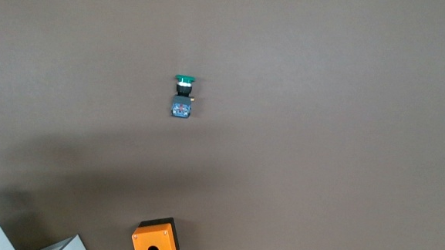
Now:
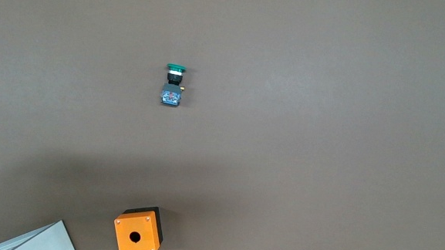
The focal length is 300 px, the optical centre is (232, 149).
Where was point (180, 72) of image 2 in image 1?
[189, 84]
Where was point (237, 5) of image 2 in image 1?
[245, 10]
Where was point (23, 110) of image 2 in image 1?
[30, 128]
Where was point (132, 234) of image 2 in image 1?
[150, 248]
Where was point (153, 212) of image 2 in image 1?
[169, 225]
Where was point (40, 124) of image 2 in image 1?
[48, 141]
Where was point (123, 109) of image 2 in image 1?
[133, 123]
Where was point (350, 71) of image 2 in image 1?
[363, 74]
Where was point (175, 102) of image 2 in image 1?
[186, 114]
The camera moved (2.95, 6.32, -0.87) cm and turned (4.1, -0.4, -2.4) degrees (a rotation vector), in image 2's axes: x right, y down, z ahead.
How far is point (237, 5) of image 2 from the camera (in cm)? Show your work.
Match in image 1: (245, 10)
Lens distortion: small
With the camera's turn undone = (245, 10) rotated by (-4.1, 0.4, 2.4) degrees = (252, 36)
Parallax in y = 36 - 5 = 31 px
Pixels from centre = 36 - 149 = -113 px
Depth = (focal length * move down - pixels from centre * move ahead) / parallax = (300 * 6.32 - (-113) * (-0.87)) / 31 = (1896 - 98.31) / 31 = 1797.69 / 31 = 58.0 cm
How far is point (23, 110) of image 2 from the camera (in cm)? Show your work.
Match in image 1: (30, 128)
Lens distortion: small
With the camera's turn undone = (30, 128) rotated by (-4.1, 0.4, 2.4) degrees = (34, 141)
Parallax in y = 141 - 110 = 31 px
Pixels from centre = 141 - 149 = -8 px
Depth = (focal length * move down - pixels from centre * move ahead) / parallax = (300 * 6.32 - (-8) * (-0.87)) / 31 = (1896 - 6.96) / 31 = 1889.04 / 31 = 60.9 cm
